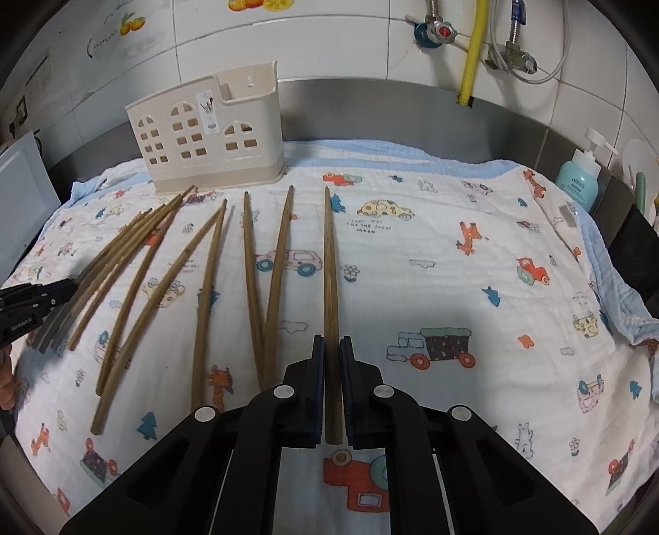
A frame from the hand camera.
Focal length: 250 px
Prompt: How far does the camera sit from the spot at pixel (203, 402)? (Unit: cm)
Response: 12.1

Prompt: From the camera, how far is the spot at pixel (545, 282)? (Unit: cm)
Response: 17.3

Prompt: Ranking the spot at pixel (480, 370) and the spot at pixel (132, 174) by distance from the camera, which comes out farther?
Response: spot at pixel (132, 174)

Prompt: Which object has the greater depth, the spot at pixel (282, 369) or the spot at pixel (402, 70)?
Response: spot at pixel (402, 70)

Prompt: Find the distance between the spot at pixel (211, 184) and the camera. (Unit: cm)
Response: 27.1

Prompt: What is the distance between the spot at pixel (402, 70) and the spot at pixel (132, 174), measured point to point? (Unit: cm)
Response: 48.9

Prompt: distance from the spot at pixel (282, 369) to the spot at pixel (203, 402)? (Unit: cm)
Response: 5.2

